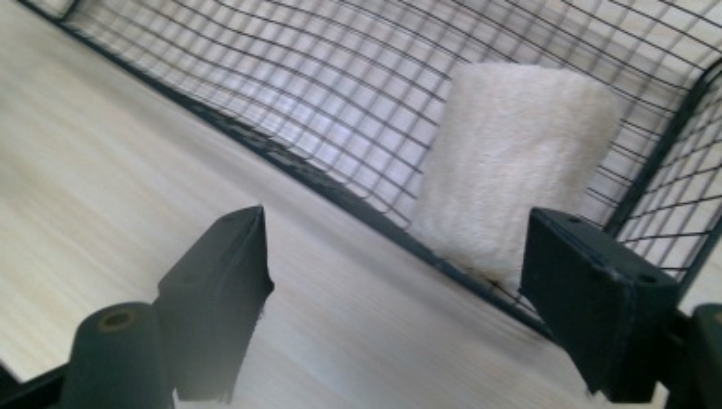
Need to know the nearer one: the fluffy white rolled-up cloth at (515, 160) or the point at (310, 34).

I'd say the fluffy white rolled-up cloth at (515, 160).

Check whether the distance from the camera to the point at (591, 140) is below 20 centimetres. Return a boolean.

true

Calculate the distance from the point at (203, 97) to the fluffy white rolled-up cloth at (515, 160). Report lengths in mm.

Approximately 191 millimetres.

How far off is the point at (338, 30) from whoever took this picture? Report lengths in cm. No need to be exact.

The depth is 24 centimetres.

